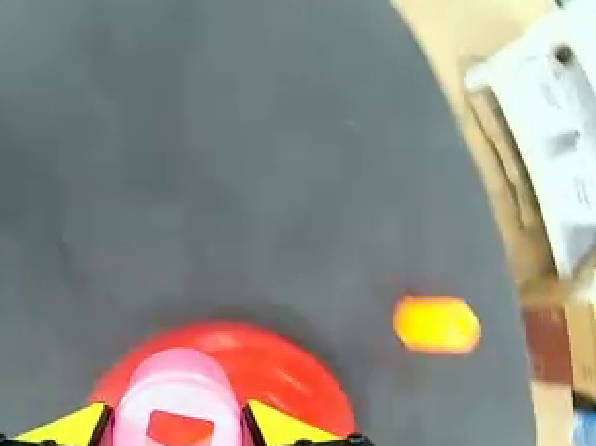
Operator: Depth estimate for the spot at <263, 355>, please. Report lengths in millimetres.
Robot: Depth: 219 millimetres.
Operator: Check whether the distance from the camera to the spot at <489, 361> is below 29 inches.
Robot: yes
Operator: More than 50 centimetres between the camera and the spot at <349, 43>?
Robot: no
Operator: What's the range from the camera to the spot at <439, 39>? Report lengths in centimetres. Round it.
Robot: Somewhere near 148 centimetres.
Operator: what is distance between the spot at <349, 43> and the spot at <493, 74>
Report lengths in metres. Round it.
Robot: I get 1.38 metres.
